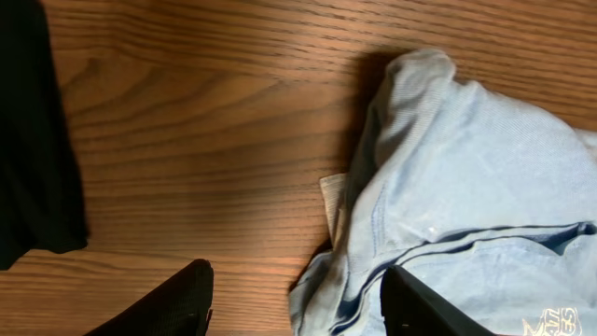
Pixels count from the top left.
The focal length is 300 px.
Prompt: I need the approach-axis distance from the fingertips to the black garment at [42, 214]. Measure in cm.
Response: 5.9 cm ahead.

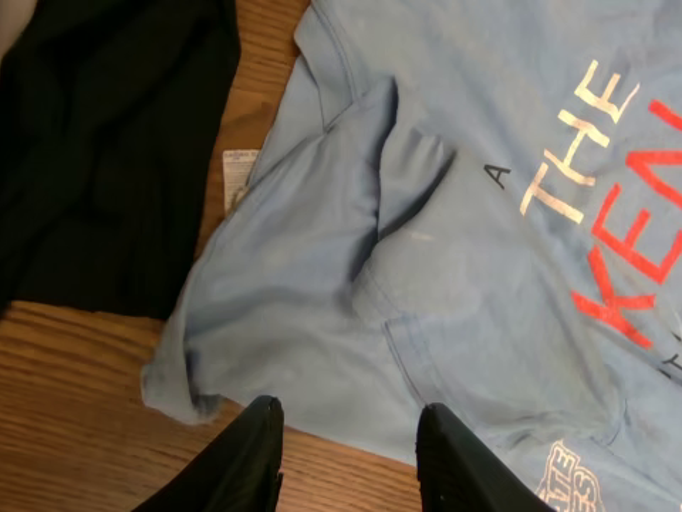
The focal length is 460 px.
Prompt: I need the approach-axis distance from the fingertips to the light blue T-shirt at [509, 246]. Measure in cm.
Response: 14.7 cm ahead.

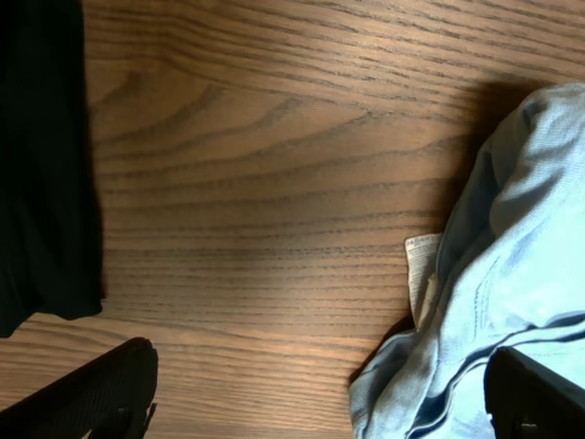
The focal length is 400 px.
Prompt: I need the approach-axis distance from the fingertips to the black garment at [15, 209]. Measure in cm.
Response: 6.2 cm ahead.

